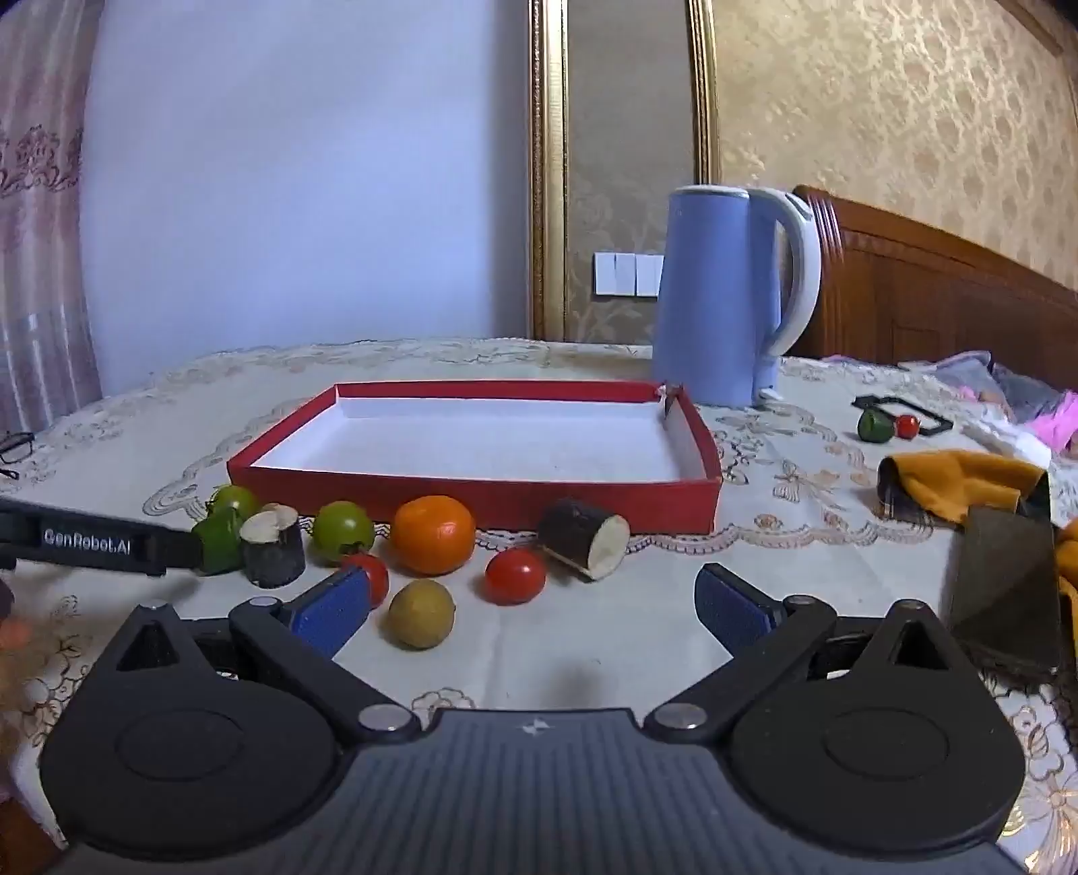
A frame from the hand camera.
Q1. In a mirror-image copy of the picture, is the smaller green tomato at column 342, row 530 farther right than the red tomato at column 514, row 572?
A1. Yes

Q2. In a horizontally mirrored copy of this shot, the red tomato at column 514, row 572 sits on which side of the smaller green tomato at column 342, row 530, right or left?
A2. Left

